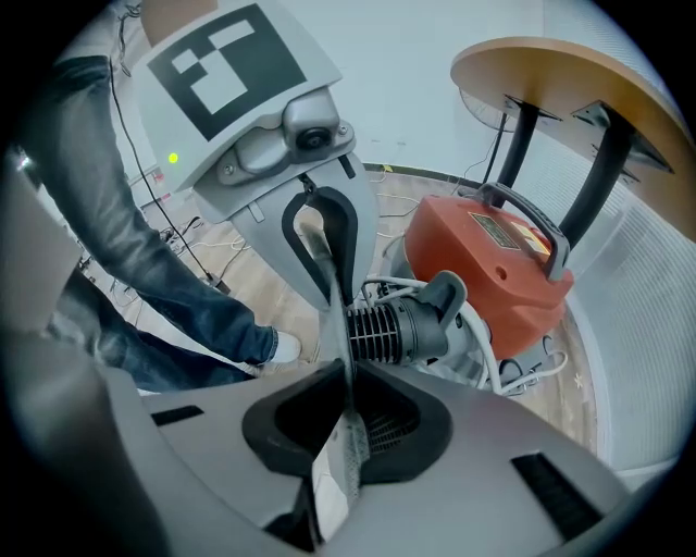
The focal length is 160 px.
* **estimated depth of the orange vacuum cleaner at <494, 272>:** 9.8 centimeters
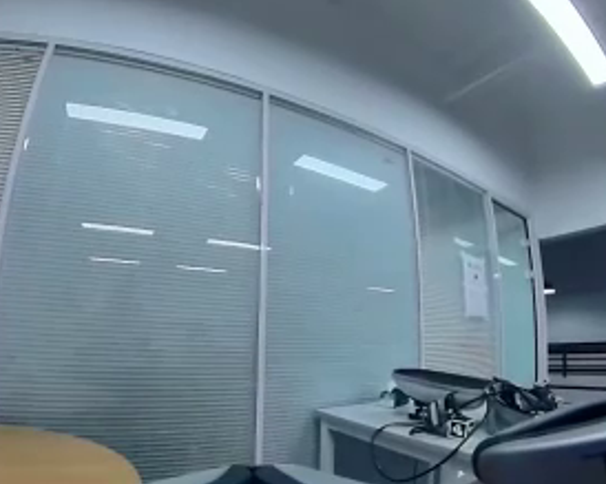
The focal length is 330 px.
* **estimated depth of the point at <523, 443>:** 12.7 centimeters
